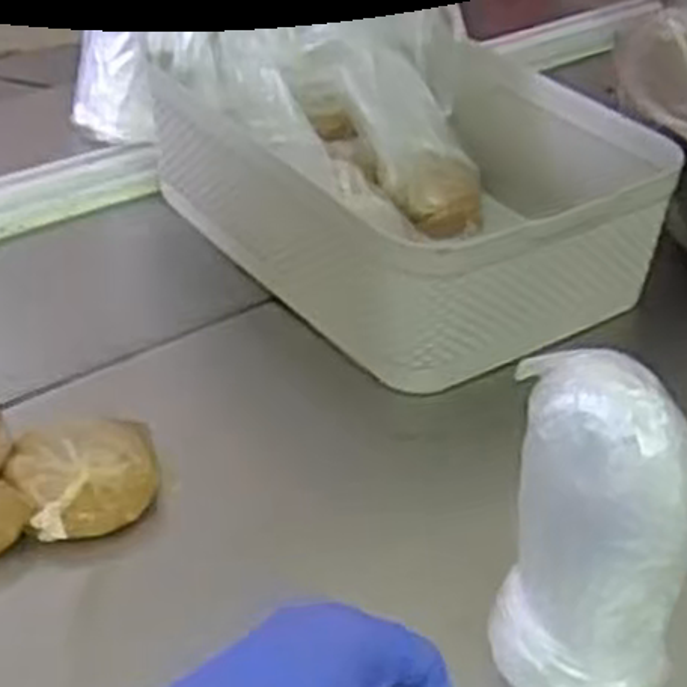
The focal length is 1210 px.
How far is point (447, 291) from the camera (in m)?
0.999
